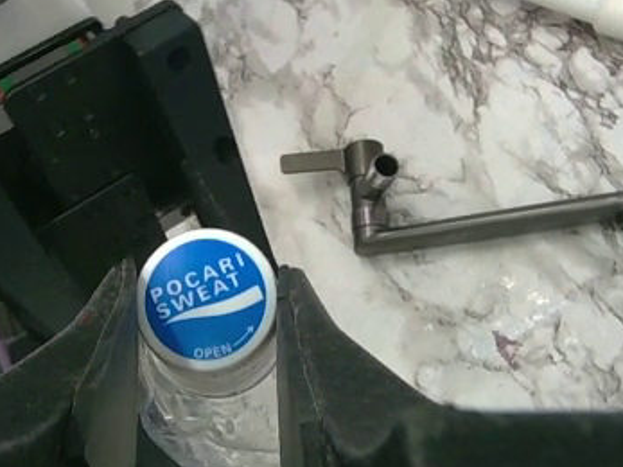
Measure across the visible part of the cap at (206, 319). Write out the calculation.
Actual span ≈ 2.7 cm
Edge pixels: (206, 229), (206, 370)
Span in the image = 370 − 229 = 141 px
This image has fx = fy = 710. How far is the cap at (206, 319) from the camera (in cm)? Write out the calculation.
Distance from the camera = focal length × actual span / span in the image = 710 × 2.7 / 141 = 13.6 cm
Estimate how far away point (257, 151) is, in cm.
60.1
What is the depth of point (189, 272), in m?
0.136
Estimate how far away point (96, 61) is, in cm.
20.7
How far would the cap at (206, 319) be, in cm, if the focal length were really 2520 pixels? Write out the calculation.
Distance from the camera = focal length × actual span / span in the image = 2520 × 2.7 / 141 = 48.3 cm
